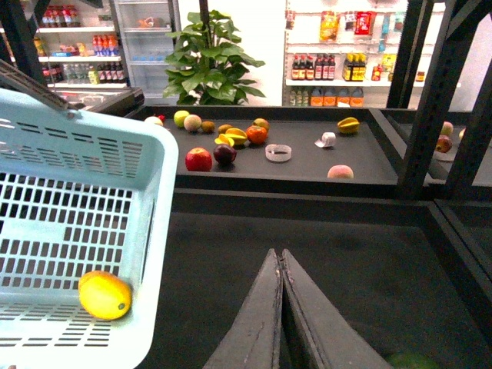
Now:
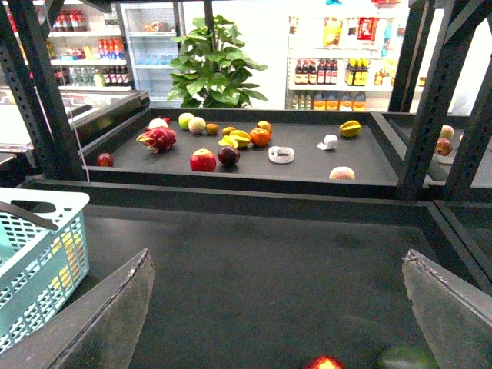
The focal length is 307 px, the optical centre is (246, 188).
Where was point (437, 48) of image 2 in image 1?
[438, 43]
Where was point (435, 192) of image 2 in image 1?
[435, 191]
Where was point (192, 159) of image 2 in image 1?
[187, 158]
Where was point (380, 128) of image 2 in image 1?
[379, 125]
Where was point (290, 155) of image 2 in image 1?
[288, 153]
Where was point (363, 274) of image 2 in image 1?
[363, 277]
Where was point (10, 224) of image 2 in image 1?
out of view
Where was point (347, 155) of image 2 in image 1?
[346, 153]
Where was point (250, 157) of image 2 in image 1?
[246, 155]
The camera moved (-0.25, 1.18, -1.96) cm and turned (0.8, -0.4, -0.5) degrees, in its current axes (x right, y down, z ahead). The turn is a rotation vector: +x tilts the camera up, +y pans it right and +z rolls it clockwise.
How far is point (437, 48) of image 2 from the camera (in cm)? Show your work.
In image 1: (438, 43)
Lens distortion: small
Without the rotation = (438, 43) rotated by (-0.8, 0.4, 0.5) degrees = (441, 49)
Shift in x = 441 - 437 = 4 px, too small to triangulate
Depth ≈ 65.1 cm
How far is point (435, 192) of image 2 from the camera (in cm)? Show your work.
In image 1: (435, 191)
Lens distortion: small
Without the rotation = (435, 191) rotated by (-0.8, 0.4, 0.5) degrees = (438, 197)
Shift in y = 197 - 192 = 5 px, too small to triangulate
Depth ≈ 86.1 cm
